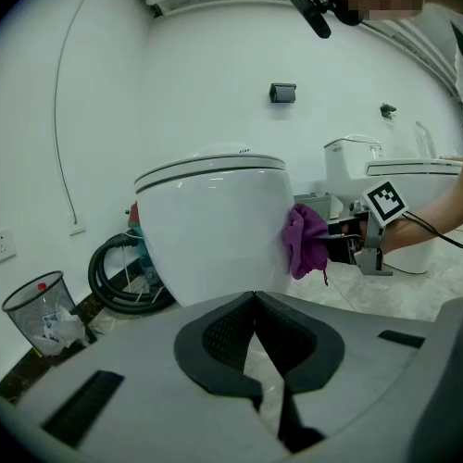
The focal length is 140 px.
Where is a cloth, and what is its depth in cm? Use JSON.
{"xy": [307, 242], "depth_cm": 25.5}
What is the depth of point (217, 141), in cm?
89.0
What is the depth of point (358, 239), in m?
0.210
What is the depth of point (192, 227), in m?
0.184
